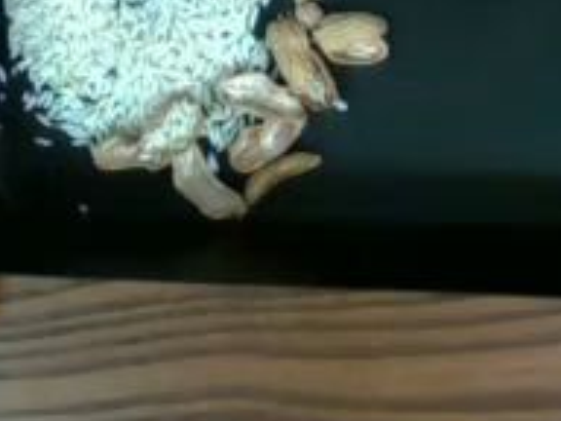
Question: Let me know the depth of the point at 305,206.
Answer: 0.311 metres

Question: Need depth of the point at 45,176 from the camera.
Answer: 0.313 metres

Question: depth of the point at 45,325
Answer: 0.331 metres

Question: How far is the point at 249,293 from me, looking through this camera?
Answer: 0.324 metres

Question: Can you tell how far the point at 384,27 is from the camera?
Answer: 0.294 metres

